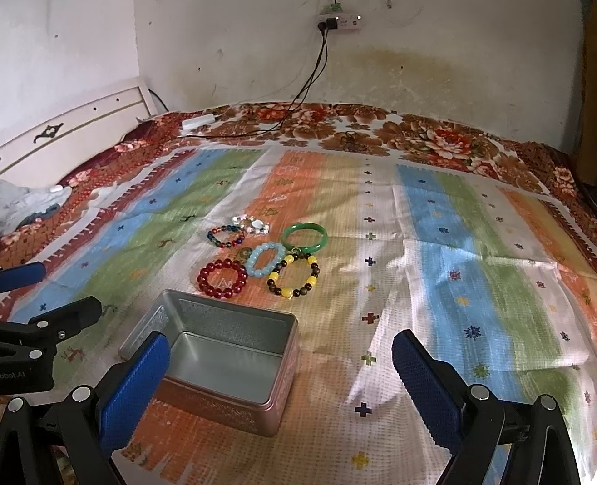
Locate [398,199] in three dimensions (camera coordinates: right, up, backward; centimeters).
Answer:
(21.1, 9.3, -55.8)

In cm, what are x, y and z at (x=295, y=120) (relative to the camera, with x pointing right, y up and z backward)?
(-0.8, 46.6, -99.2)

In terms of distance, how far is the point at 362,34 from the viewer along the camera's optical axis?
0.836 meters

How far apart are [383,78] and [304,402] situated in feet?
3.633

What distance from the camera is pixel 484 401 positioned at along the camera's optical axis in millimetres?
58

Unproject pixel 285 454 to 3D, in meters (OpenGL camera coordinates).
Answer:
(-0.008, -0.170, -0.178)

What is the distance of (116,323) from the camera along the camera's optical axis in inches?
11.17

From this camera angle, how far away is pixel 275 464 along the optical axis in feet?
0.554

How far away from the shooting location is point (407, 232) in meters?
0.452

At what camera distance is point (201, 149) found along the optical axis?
83.0cm

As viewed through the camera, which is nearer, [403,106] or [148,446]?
[148,446]

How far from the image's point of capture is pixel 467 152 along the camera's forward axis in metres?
0.813

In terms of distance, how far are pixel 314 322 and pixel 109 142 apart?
113.9 centimetres

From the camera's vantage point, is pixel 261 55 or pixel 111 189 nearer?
pixel 111 189

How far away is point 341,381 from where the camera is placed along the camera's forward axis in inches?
9.47

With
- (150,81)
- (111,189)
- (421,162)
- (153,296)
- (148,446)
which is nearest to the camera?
(148,446)

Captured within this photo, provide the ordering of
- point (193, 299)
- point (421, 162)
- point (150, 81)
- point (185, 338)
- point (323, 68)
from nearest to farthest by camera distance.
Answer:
point (193, 299)
point (185, 338)
point (421, 162)
point (323, 68)
point (150, 81)

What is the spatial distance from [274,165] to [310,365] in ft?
1.775

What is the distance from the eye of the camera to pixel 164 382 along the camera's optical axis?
0.180 m

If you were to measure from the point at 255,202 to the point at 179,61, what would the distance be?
102.7cm

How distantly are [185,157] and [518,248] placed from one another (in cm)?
90.0

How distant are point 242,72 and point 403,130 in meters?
0.704

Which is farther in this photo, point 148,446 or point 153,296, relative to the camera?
point 153,296
